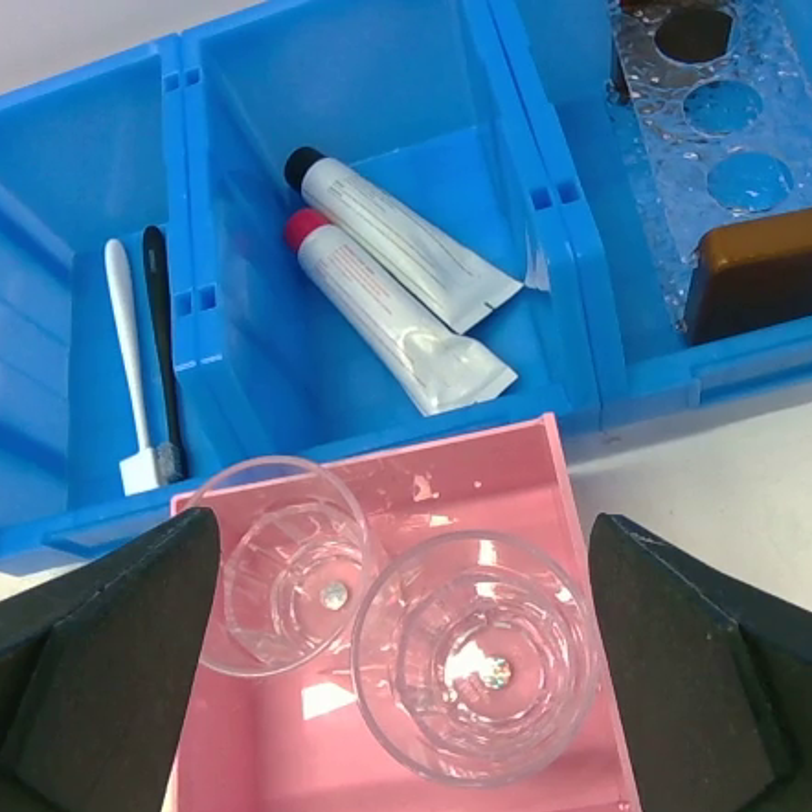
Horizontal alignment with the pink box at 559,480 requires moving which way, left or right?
Right.
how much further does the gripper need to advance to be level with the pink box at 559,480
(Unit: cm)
About 8.2 cm.
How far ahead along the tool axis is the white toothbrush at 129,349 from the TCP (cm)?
About 23.0 cm.
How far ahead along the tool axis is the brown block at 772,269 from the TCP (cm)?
About 15.7 cm.
